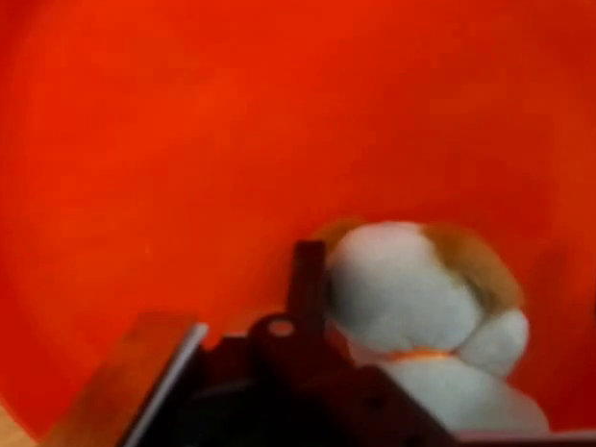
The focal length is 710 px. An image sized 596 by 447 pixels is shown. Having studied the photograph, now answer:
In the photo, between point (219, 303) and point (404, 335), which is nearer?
point (404, 335)

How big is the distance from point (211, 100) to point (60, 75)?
3.6 cm

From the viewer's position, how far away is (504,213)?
18.6 centimetres

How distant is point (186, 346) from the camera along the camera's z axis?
11.6 cm

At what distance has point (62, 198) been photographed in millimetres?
185

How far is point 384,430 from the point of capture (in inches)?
3.61

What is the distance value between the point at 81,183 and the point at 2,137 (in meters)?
0.02

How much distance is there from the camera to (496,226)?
187 millimetres

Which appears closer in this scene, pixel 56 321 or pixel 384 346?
pixel 384 346

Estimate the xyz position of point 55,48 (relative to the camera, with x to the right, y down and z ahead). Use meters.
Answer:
(-0.057, -0.041, 0.171)

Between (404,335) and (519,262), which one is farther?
(519,262)

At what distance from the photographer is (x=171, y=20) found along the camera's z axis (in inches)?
6.62

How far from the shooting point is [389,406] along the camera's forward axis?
9.6cm

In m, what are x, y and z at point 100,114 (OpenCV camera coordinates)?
(-0.048, -0.027, 0.177)

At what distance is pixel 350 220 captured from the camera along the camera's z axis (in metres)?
0.18

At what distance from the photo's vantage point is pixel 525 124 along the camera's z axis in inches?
6.96

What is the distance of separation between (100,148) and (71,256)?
31 millimetres

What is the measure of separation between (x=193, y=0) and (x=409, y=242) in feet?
0.25

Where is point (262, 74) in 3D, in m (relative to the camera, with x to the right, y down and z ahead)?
(-0.008, -0.037, 0.173)

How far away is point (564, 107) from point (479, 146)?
24mm

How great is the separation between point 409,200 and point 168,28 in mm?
74
